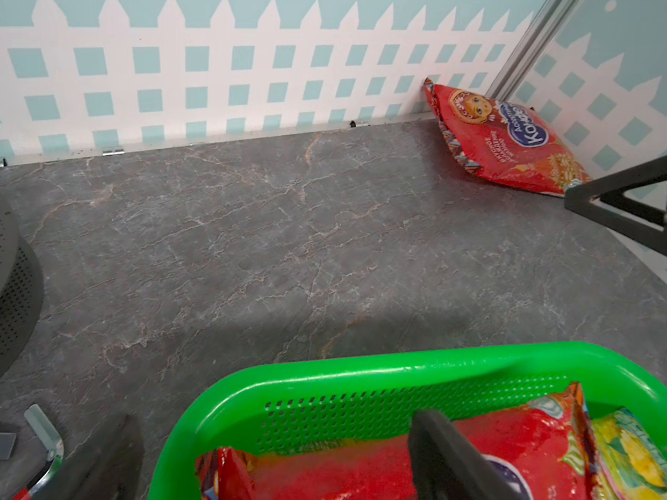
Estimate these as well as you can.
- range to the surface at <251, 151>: 48 centimetres
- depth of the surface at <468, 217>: 54 centimetres
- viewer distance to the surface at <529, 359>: 30 centimetres
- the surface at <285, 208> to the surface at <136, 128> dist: 23 centimetres
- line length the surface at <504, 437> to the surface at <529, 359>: 10 centimetres
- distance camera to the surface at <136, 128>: 44 centimetres
